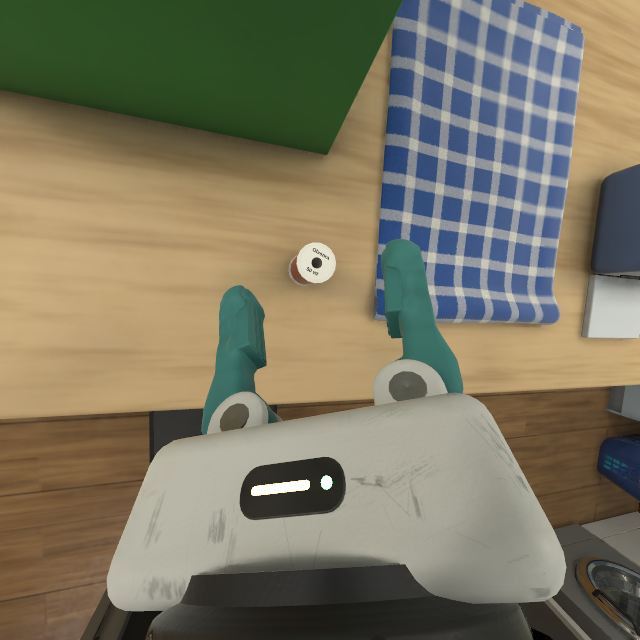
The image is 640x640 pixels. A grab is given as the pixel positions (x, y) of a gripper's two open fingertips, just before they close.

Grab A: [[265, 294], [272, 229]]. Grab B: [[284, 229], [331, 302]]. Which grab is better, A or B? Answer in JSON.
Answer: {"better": "B", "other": "misses"}

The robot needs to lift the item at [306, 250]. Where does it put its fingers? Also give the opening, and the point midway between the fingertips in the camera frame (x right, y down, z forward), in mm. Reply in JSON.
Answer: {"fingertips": [[293, 239], [322, 293]], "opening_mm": 51, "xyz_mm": [-10, -44, 207]}

